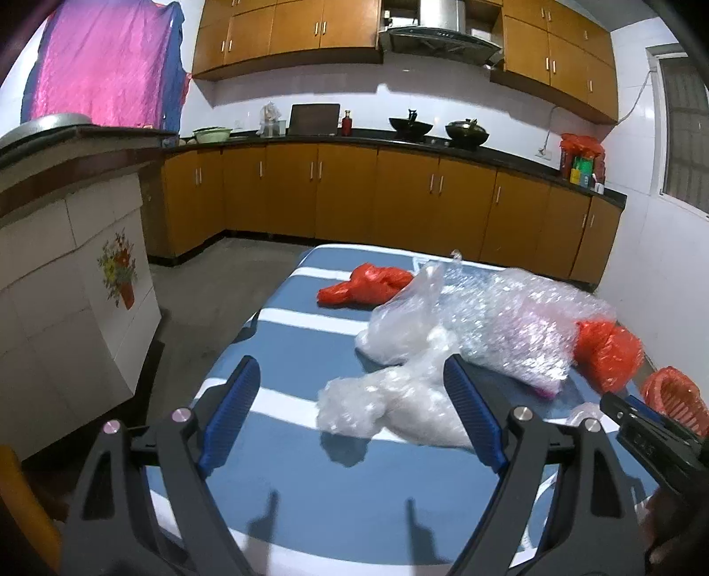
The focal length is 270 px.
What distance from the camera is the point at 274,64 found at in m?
1.615

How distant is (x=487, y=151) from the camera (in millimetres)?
1804

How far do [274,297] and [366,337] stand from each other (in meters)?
0.168

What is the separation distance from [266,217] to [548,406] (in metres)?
1.939

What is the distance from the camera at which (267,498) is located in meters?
0.140

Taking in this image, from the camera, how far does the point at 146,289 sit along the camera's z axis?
0.718 metres

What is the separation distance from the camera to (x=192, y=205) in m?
1.519

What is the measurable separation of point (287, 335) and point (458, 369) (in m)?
0.236

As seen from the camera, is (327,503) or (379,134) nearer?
(327,503)

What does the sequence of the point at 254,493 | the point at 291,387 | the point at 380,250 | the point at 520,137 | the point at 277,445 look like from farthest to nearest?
the point at 520,137
the point at 380,250
the point at 291,387
the point at 277,445
the point at 254,493

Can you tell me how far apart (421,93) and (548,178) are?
1.164 metres

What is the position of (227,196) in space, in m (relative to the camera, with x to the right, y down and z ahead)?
(-0.951, -0.703, 1.809)

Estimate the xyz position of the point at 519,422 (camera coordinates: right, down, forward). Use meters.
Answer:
(0.051, 0.040, 0.064)

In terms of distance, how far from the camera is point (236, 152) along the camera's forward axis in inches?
64.50

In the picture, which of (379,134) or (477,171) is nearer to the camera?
(477,171)

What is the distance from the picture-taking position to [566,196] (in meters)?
1.343

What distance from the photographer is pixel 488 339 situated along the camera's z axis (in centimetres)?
24.9
